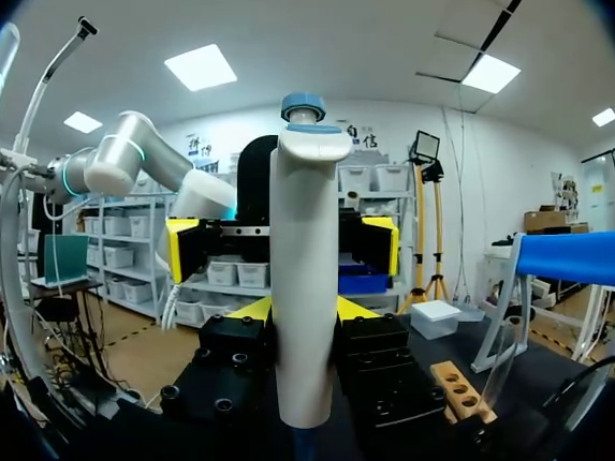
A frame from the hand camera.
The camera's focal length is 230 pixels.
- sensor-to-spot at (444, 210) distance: 2.24 meters
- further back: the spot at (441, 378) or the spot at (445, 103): The spot at (445, 103)
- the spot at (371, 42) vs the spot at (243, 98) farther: The spot at (243, 98)
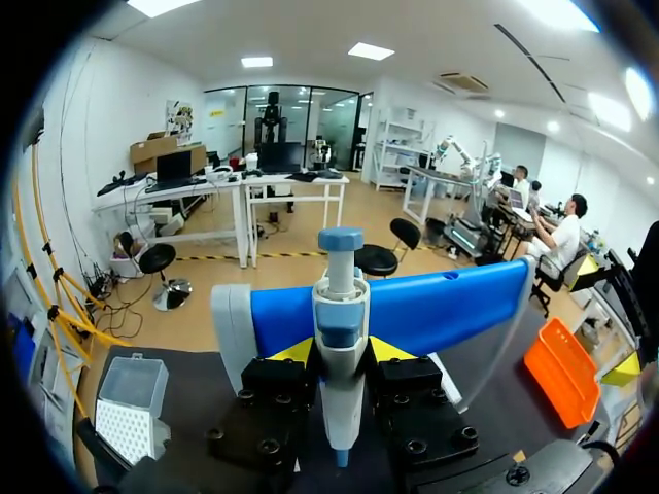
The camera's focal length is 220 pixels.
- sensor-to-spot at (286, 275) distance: 1.74 meters
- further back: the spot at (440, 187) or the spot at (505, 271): The spot at (440, 187)
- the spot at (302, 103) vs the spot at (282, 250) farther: The spot at (302, 103)
